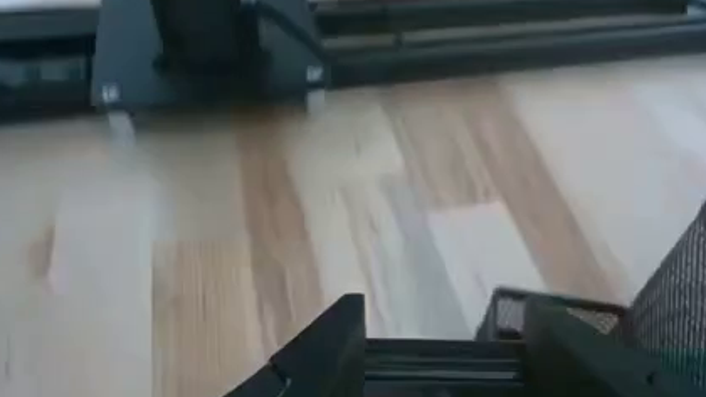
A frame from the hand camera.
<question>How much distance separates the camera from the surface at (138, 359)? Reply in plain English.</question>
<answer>Seen from the camera, the surface at (138, 359) lies at a depth of 8.8 inches.</answer>
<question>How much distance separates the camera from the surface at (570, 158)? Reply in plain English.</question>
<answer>Seen from the camera, the surface at (570, 158) lies at a depth of 12.0 inches.</answer>
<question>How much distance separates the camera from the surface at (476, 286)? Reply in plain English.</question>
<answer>Seen from the camera, the surface at (476, 286) lies at a depth of 9.8 inches.</answer>
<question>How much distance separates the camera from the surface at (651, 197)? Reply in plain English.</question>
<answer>Seen from the camera, the surface at (651, 197) lies at a depth of 11.3 inches.</answer>
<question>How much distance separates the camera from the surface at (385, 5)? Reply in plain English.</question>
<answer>Seen from the camera, the surface at (385, 5) lies at a depth of 14.5 inches.</answer>
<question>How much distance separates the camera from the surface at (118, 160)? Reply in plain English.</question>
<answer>Seen from the camera, the surface at (118, 160) lies at a depth of 11.7 inches.</answer>
